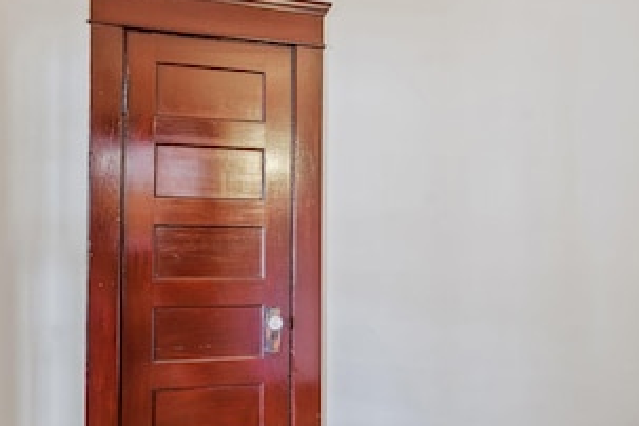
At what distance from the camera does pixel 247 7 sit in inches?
119

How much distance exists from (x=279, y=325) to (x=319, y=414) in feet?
1.38

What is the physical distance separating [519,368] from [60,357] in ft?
6.51

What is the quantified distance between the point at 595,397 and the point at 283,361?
5.17 ft

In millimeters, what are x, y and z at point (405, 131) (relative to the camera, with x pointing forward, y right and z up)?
(3147, 396, 362)

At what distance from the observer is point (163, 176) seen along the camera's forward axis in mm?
2925

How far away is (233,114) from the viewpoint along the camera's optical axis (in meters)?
3.00

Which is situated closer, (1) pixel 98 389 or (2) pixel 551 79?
(1) pixel 98 389

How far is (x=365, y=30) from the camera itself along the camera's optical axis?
313 centimetres

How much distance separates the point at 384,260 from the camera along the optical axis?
3100 millimetres

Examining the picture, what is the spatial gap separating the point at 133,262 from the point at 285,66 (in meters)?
1.02

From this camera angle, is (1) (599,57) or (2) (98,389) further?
(1) (599,57)

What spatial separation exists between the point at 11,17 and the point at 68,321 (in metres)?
1.16

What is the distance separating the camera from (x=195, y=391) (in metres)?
2.91

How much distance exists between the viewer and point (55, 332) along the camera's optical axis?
2.80 meters

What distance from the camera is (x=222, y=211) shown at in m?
2.97

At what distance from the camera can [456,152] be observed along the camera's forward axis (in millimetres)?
3192

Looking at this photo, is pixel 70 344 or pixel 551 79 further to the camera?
pixel 551 79

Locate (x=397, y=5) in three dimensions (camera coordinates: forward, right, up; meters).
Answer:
(3.17, 0.36, 0.93)

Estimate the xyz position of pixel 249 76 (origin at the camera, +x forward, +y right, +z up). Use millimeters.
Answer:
(3020, -275, 561)

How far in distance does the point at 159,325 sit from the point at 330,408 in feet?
2.60
